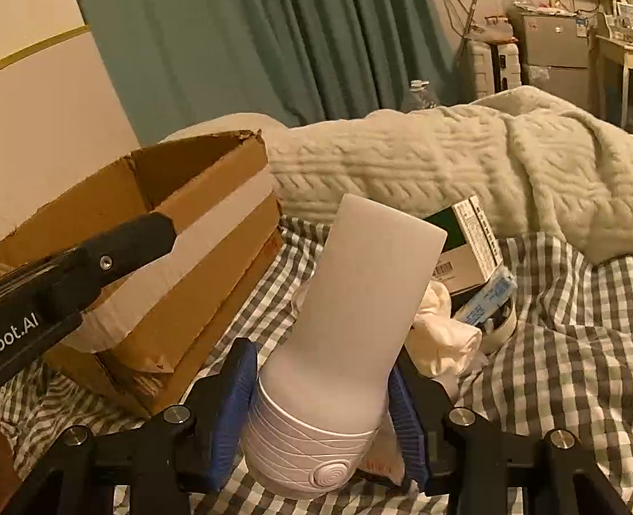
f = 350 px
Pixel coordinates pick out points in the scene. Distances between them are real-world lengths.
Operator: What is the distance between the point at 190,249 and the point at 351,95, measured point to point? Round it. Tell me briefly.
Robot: Close to 225 centimeters.
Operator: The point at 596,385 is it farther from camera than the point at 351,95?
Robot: nope
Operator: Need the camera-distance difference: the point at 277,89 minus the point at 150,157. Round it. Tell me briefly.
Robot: 135 centimeters farther.
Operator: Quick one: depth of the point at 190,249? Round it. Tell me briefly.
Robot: Roughly 25 centimeters from the viewpoint.
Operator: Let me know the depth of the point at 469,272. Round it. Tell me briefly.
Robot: About 29 centimeters.
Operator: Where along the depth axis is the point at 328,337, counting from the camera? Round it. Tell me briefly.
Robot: Maybe 8 centimeters.
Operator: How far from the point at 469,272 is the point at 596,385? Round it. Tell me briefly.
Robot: Estimated: 15 centimeters.
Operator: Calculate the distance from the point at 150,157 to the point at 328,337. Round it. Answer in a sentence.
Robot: It's about 44 centimeters.
